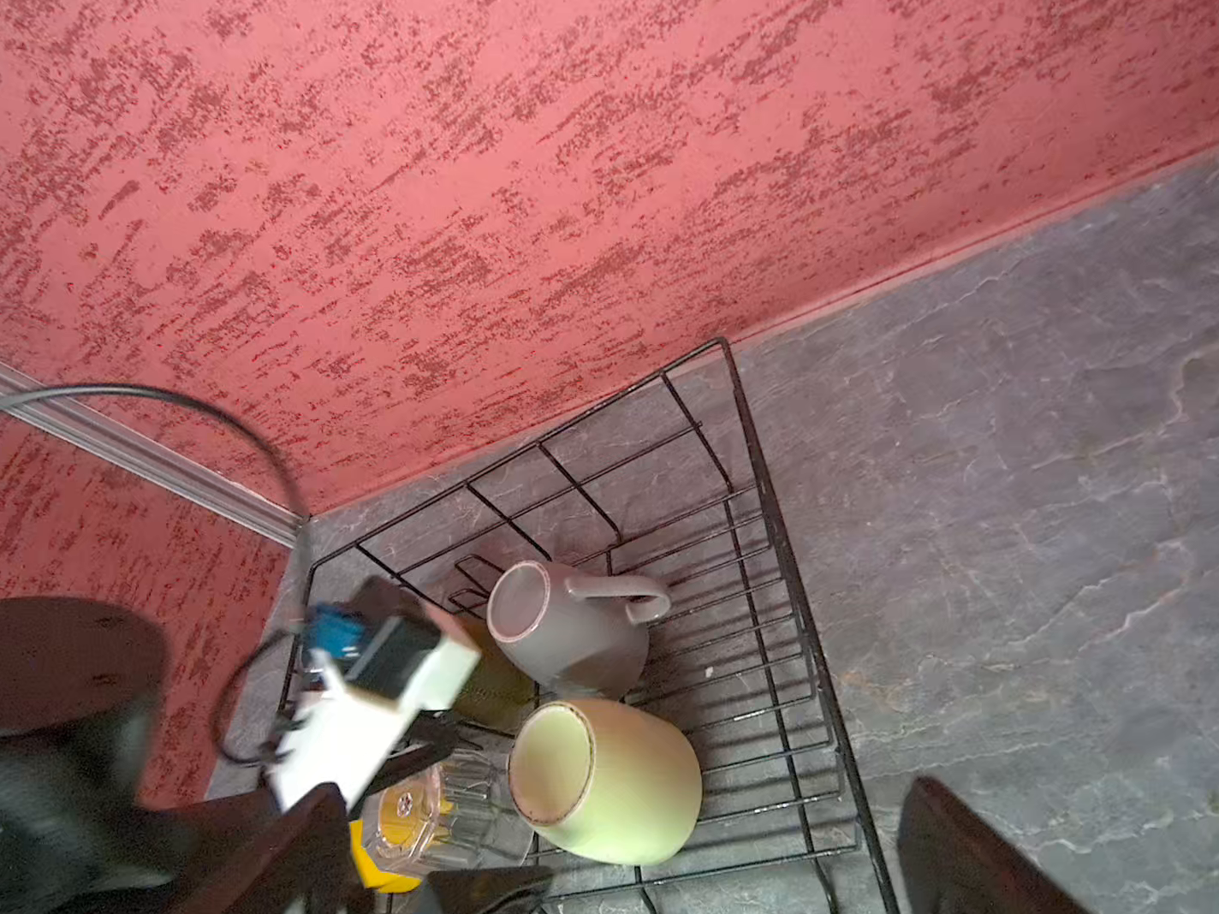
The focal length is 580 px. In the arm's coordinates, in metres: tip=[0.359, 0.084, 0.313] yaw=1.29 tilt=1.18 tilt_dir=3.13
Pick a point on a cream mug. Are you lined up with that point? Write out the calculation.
Cream mug: at (613, 779)
Spot straight below the gripper: (930, 911)
Offset right in the picture ~ -0.119 m
Offset up in the picture ~ 0.050 m
Picture right, in the arm's axes = (cos(yaw), sin(yaw)) = (cos(1.29), sin(1.29)) = (0.277, 0.961)
Picture up, in the arm's axes = (-sin(yaw), cos(yaw)) = (-0.961, 0.277)
Move = offset right * picture right + offset up * picture up = -0.119 * (0.277, 0.961) + 0.050 * (-0.961, 0.277) = (-0.081, -0.101) m
Target = tip + move = (0.359, 0.084) + (-0.081, -0.101) = (0.278, -0.017) m
Length of the move = sqrt((-0.081)**2 + (-0.101)**2) = 0.129 m
Lined up (within 0.02 m)? 0.129 >= 0.02, so no
